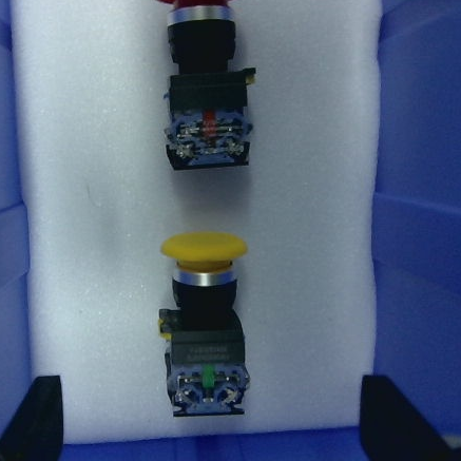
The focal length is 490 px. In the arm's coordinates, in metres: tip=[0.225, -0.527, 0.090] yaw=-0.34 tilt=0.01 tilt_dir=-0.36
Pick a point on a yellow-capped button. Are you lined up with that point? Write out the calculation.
Yellow-capped button: pixel (204, 312)
Spot straight below the gripper: (206, 336)
Gap right in the image: about -0.001 m
Gap up in the image: about 0.008 m
Image right, in the arm's axes = (cos(yaw), sin(yaw)) = (cos(-0.34), sin(-0.34)) = (0.943, -0.333)
Image up, in the arm's axes = (-sin(yaw), cos(yaw)) = (0.333, 0.943)
Move = gap right * image right + gap up * image up = -0.001 * (0.943, -0.333) + 0.008 * (0.333, 0.943) = (0.002, 0.008) m
New position = tip + move = (0.225, -0.527) + (0.002, 0.008) = (0.227, -0.519) m
Distance to move = sqrt(0.002^2 + 0.008^2) = 0.008 m
Lined up (within 0.02 m)? 0.008 < 0.02, so yes
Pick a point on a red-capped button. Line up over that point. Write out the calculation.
Red-capped button: pixel (202, 71)
Spot straight below the gripper: (206, 336)
Gap right in the image: about -0.001 m
Gap up in the image: about 0.110 m
Image right, in the arm's axes = (cos(yaw), sin(yaw)) = (cos(-0.34), sin(-0.34)) = (0.943, -0.333)
Image up, in the arm's axes = (-sin(yaw), cos(yaw)) = (0.333, 0.943)
Move = gap right * image right + gap up * image up = -0.001 * (0.943, -0.333) + 0.110 * (0.333, 0.943) = (0.036, 0.104) m
New position = tip + move = (0.225, -0.527) + (0.036, 0.104) = (0.261, -0.423) m
Distance to move = sqrt(0.036^2 + 0.104^2) = 0.110 m
Lined up before moving (within 0.02 m)? 0.110 >= 0.02, so no
